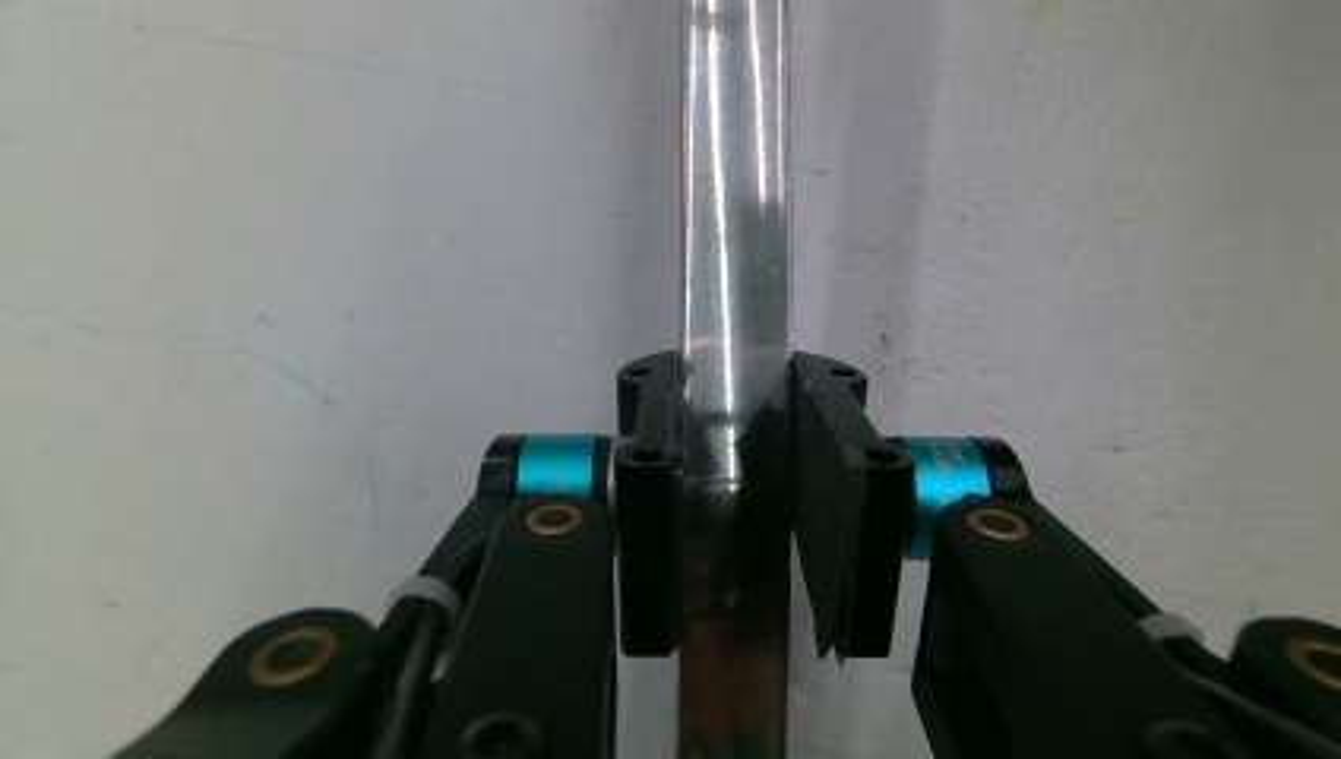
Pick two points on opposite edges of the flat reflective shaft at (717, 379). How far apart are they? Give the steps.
Physical size ≈ 1.4 cm
Opposite edges: (681, 379), (785, 379)
Size in pixels = 785 − 681 = 104 px
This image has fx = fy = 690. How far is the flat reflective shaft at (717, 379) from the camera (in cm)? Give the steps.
Distance = focal length × physical size ÷ size in pixels = 690 × 1.4 ÷ 104 = 9.3 cm
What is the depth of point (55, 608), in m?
0.12
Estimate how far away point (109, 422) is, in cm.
13.2
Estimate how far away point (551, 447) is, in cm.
7.5
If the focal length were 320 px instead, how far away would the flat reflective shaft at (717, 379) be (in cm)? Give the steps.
Distance = focal length × physical size ÷ size in pixels = 320 × 1.4 ÷ 104 = 4.3 cm
